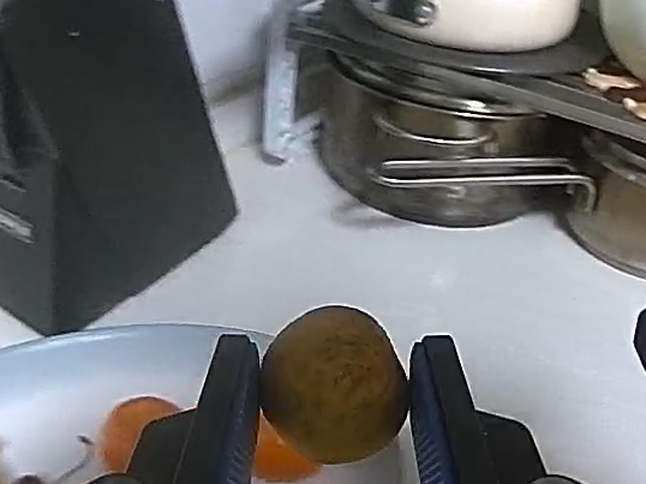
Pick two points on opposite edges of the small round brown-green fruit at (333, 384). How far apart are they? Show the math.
Physical size ≈ 2.6 cm
Opposite edges: (333, 305), (333, 464)
Apparent size = 464 - 305 = 159 px
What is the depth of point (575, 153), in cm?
52.0
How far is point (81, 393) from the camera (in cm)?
36.3
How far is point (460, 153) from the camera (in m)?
0.501
